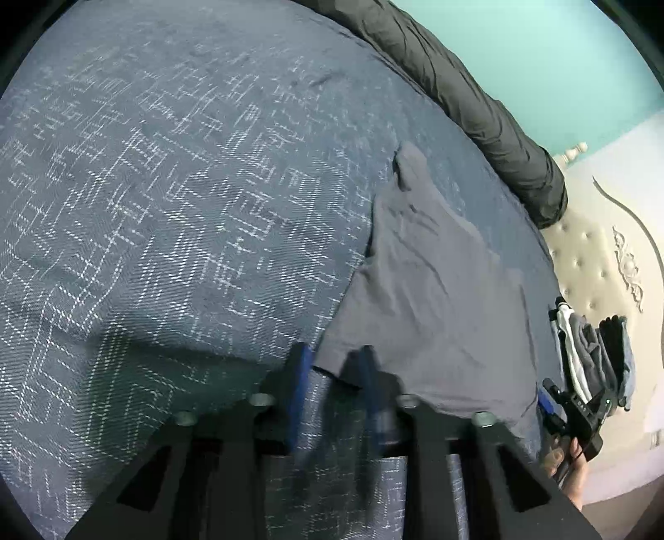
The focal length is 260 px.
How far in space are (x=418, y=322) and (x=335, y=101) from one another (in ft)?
0.689

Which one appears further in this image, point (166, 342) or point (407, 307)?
point (407, 307)

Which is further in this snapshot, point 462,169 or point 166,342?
point 462,169

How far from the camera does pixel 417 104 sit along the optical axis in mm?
453

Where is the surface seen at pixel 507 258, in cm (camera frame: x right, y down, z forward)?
(32.7, -4.6, 39.3)

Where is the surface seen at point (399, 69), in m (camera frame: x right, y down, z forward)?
(0.197, -0.625, 0.532)

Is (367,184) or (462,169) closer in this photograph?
(367,184)

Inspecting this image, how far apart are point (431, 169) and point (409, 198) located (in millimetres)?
116

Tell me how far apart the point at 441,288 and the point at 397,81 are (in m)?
0.562

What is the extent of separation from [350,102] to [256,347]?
0.253 meters

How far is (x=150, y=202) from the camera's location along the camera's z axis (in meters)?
0.084

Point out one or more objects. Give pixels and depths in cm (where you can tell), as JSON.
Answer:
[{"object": "long dark grey rolled blanket", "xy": [477, 104], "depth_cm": 61.1}, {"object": "turquoise wall", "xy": [539, 50]}, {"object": "plain grey cloth garment", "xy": [436, 299], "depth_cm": 17.9}, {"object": "cream tufted headboard", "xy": [593, 258]}]

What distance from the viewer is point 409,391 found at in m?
0.141

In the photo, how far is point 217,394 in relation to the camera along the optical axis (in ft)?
0.277

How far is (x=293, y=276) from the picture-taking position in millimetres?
121

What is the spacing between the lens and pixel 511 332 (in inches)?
10.87

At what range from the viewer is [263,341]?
102 mm

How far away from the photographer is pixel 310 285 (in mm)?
125
